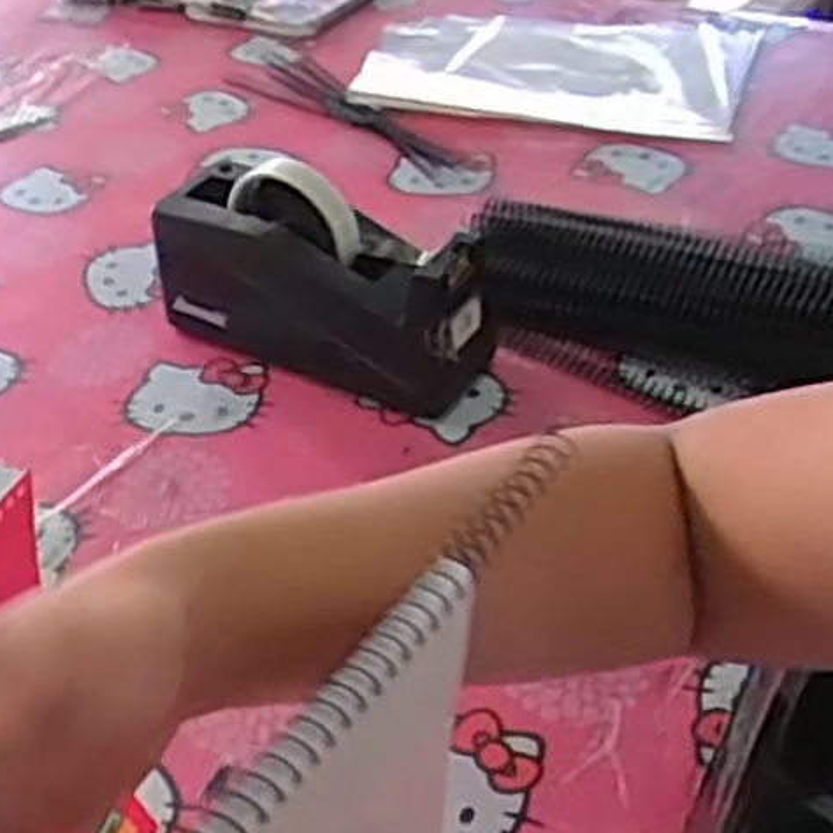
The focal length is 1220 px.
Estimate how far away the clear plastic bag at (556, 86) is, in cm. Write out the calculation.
Opposite edges: (368, 52), (744, 89)
Real span ≈ 34.3 cm
Span in the image = sqrt((744 - 368)^2 + (89 - 52)^2) = 378 px
Distance from the camera = focal length * real span / span in the image = 1220 * 34.3 / 378 = 110.7 cm
